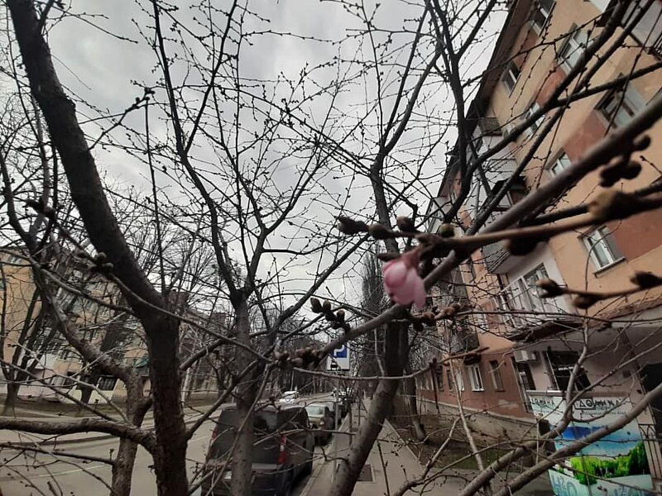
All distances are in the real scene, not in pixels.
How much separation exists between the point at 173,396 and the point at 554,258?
11099mm

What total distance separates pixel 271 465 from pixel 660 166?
9.29 m

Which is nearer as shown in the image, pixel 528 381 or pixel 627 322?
pixel 627 322

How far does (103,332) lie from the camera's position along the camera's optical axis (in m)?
15.4

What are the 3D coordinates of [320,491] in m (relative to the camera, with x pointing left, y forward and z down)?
(0.23, 6.76, 5.23)

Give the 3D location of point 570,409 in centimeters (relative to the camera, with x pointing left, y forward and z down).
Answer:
(-153, 202, 104)

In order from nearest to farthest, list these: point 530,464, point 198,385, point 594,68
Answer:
1. point 594,68
2. point 530,464
3. point 198,385

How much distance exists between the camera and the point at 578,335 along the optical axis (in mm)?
6527

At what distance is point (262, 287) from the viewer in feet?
11.9

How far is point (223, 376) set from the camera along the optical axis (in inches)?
136

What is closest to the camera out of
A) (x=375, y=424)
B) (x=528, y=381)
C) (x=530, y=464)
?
(x=375, y=424)

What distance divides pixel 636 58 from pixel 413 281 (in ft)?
6.89

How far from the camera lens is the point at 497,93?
11289 millimetres

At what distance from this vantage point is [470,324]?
248cm

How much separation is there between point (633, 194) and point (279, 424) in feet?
20.1

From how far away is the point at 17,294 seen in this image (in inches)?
609

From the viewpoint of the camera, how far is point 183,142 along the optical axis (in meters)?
2.85

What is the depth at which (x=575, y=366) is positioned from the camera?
92.4 inches

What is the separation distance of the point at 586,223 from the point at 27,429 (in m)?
2.16

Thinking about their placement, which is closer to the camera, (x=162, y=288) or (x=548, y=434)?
(x=548, y=434)

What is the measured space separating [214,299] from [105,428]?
3.06m

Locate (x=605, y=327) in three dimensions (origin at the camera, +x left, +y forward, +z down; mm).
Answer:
(-1387, 1595, 402)

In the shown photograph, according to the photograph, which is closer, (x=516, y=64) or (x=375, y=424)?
(x=375, y=424)
